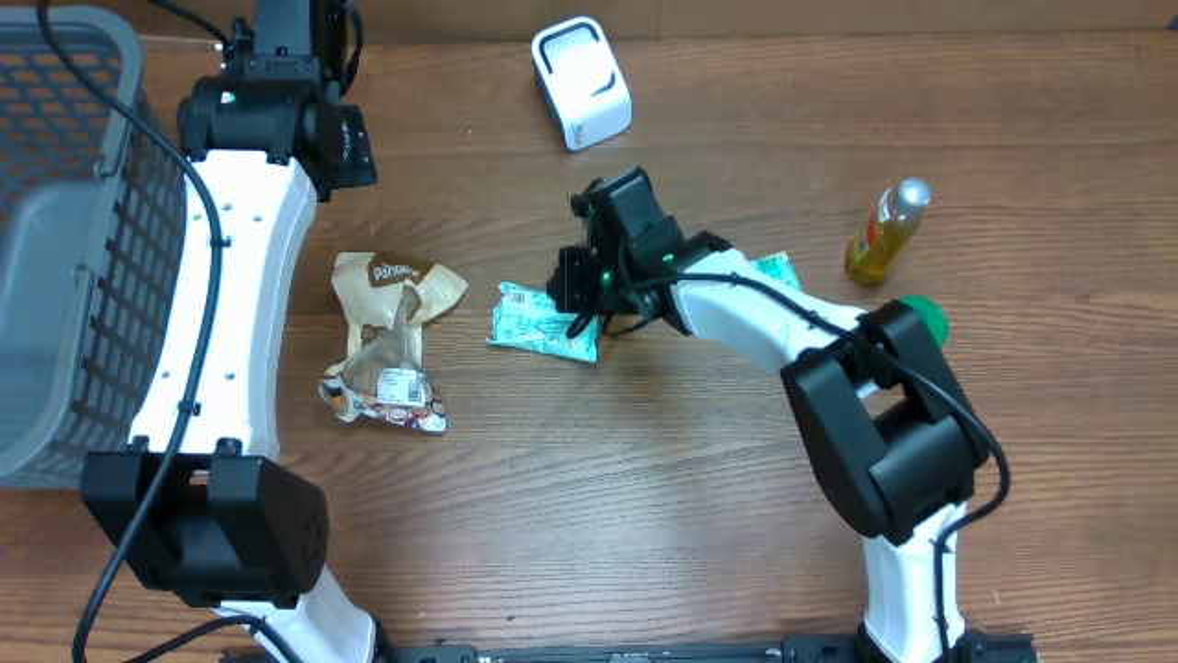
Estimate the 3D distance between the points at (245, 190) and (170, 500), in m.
0.181
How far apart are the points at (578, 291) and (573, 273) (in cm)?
1.9
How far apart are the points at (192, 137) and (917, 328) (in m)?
0.447
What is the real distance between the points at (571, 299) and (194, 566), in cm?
45.3
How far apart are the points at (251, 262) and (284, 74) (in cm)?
15.8
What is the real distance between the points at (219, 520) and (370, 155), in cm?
38.2
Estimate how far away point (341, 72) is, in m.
0.586
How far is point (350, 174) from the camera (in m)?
0.692
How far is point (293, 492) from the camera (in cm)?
46.1
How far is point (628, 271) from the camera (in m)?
0.784
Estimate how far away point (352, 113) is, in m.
0.715
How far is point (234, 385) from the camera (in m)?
0.438
